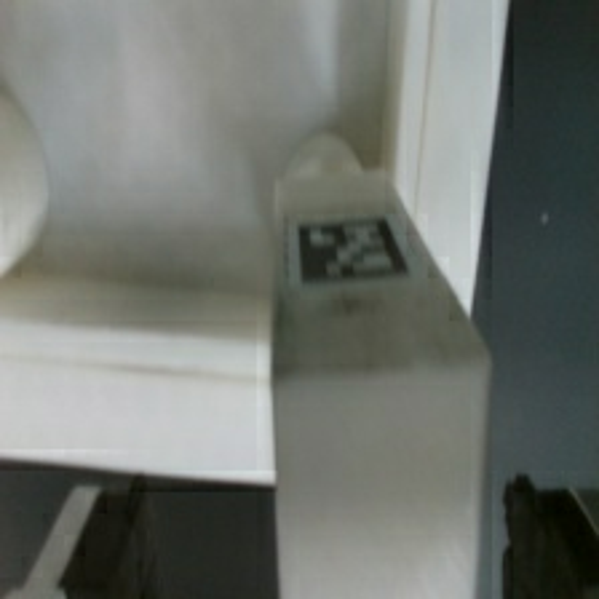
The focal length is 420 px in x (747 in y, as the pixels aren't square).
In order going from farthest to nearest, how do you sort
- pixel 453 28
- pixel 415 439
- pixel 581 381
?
pixel 581 381 > pixel 453 28 > pixel 415 439

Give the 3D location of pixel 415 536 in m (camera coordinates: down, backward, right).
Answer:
(0.020, -0.063, 0.017)

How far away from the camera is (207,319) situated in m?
0.145

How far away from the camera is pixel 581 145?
0.514 feet

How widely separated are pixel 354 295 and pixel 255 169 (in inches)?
3.46

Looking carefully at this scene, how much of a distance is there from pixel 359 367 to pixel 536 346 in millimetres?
141

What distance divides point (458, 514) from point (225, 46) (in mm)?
116

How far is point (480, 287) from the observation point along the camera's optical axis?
0.543 feet

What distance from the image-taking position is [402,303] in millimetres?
70

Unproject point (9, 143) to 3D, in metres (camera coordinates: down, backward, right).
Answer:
(-0.028, -0.138, -0.096)

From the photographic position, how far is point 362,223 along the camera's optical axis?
0.093 meters

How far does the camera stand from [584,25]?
0.488 feet

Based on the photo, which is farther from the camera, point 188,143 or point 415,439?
point 188,143

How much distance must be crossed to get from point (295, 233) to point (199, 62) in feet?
0.244

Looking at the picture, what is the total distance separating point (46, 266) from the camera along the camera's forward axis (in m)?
0.155

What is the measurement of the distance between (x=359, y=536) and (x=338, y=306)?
0.81 inches

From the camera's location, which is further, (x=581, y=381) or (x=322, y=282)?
(x=581, y=381)

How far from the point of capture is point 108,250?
155 mm

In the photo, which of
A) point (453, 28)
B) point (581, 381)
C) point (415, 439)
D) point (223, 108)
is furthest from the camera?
point (581, 381)

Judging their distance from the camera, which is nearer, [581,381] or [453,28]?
[453,28]

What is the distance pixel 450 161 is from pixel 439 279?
0.195 feet

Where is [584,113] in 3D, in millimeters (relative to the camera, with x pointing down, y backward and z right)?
(-37, -154, 102)

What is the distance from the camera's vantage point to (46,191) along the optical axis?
0.493ft
